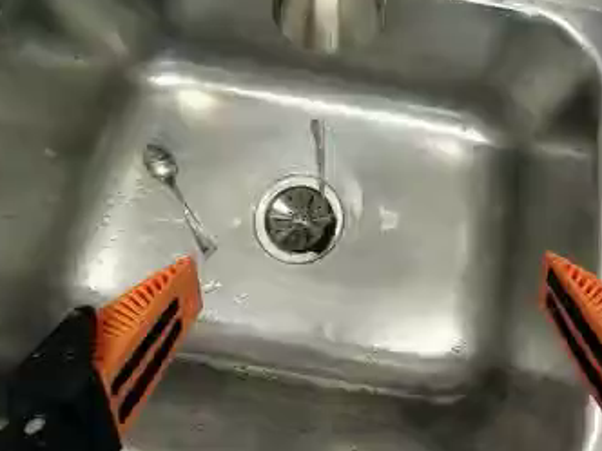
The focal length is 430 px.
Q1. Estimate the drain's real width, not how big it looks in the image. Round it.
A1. 4 inches

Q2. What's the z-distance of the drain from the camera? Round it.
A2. 22 inches

